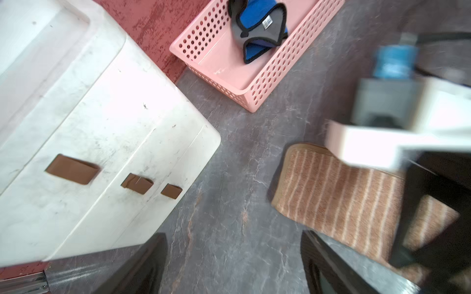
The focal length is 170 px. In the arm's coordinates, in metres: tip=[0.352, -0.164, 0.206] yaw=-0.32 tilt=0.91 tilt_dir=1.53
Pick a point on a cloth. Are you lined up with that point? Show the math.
Cloth: pixel (339, 201)
Spot straight below the gripper: (275, 226)
Offset right in the image ≈ 0.100 m
Offset up in the image ≈ 0.033 m
Image right, in the arm's axes = (cos(yaw), sin(yaw)) = (cos(-0.32), sin(-0.32)) = (0.949, -0.315)
Image up, in the arm's axes = (-sin(yaw), cos(yaw)) = (0.315, 0.949)
Move = offset right · image right + offset up · image up = 0.100 · (0.949, -0.315) + 0.033 · (0.315, 0.949) = (0.105, 0.000) m
Target = tip + move = (0.352, -0.164) + (0.105, 0.000) = (0.457, -0.164) m
Length of the move = √(0.105² + 0.000²) = 0.105 m
Lined up (within 0.02 m)? 0.105 ≥ 0.02, so no
